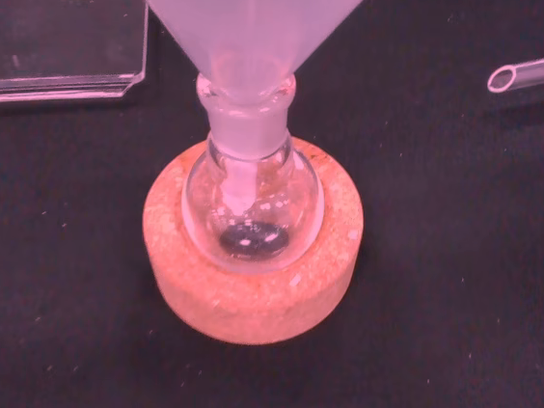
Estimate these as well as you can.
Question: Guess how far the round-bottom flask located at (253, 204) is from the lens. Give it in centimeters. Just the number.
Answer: 18.8

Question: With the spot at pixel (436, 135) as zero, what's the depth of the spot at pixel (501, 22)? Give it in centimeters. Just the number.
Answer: 5.2

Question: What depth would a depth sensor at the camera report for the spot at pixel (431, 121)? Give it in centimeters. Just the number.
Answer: 27.9

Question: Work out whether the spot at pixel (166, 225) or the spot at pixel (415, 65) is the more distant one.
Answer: spot at pixel (415, 65)

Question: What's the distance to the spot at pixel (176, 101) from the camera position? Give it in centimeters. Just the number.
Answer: 28.4

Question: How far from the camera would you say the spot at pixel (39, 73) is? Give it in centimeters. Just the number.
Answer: 29.2

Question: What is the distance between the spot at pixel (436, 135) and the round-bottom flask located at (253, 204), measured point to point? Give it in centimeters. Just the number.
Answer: 12.2

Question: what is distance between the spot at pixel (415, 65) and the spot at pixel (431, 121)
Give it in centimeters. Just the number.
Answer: 4.0

